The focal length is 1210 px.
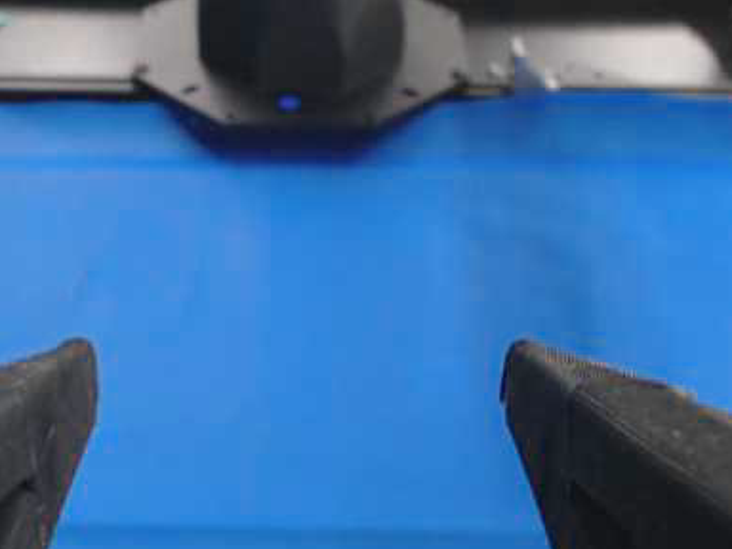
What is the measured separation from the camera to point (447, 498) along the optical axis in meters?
0.497

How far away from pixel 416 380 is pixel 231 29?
25.5 centimetres

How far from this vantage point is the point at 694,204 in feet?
2.206

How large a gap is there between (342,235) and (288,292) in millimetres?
54

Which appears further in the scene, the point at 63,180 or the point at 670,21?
the point at 670,21

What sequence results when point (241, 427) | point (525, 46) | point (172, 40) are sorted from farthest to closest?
point (525, 46) > point (172, 40) > point (241, 427)

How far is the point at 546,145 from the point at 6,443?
0.599m

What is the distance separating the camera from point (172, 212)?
0.640 m

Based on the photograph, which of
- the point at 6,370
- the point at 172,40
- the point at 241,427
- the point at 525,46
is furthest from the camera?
the point at 525,46

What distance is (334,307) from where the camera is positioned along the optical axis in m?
0.586

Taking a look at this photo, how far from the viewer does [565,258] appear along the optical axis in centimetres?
62.7

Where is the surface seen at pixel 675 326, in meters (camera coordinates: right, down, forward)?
(0.147, 0.025, 0.590)

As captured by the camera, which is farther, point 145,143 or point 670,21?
point 670,21

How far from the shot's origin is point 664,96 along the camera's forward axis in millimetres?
711

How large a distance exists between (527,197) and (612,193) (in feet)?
0.158

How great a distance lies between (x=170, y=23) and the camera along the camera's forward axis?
0.755 meters

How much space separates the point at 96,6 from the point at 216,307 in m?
0.345

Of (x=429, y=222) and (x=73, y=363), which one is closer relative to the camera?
(x=73, y=363)

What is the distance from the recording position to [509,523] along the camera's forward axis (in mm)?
489

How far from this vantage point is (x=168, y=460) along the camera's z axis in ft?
1.651

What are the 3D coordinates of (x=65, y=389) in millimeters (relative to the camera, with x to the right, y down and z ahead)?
(-37, 14, 149)

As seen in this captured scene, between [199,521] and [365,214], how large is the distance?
22.3cm

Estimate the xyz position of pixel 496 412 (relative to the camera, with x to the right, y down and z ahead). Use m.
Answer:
(0.057, 0.061, 0.537)
